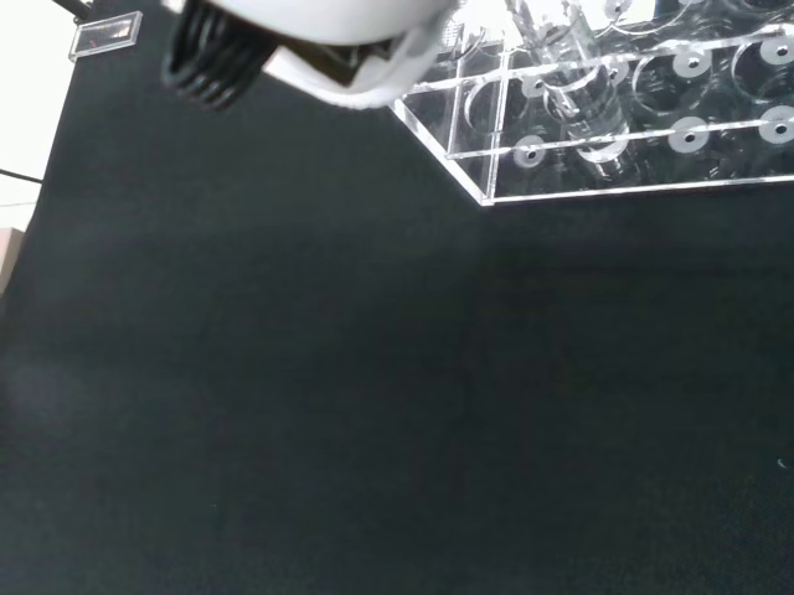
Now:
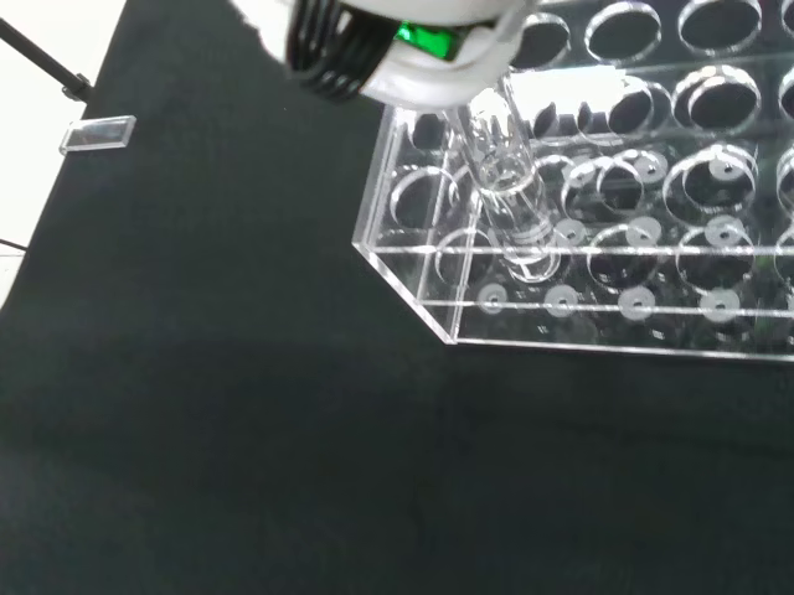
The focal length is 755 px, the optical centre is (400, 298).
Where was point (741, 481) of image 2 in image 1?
out of view
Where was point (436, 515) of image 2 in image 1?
[484, 377]
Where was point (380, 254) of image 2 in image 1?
[406, 100]
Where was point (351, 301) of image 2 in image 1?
[380, 173]
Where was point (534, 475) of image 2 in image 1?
[584, 327]
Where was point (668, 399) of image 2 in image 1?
[727, 233]
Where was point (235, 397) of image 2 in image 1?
[269, 283]
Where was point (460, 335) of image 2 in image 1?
[497, 194]
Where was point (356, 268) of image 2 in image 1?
[382, 138]
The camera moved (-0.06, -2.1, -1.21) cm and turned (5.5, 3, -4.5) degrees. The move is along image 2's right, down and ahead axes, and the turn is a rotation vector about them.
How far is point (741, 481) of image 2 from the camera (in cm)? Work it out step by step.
Same point in image 1: out of view, so can't triangulate
Estimated depth ≈ 21.1 cm
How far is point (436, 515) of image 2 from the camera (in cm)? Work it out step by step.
Same point in image 1: (484, 377)
Lens distortion: small
With the camera's turn undone = (484, 377) rotated by (-5.5, -3, 4.5) degrees = (436, 456)
Parallax in y = 456 − 515 = -59 px
Pixels from centre = 456 − 298 = 158 px
Depth = (focal length × move down − pixels from centre × move ahead) ÷ parallax = (755 × (-2.1) − 158 × (-1.21)) ÷ (-59) = (-1585.5 − (-191.18)) ÷ (-59) = -1394.32 ÷ (-59) = 23.6 cm
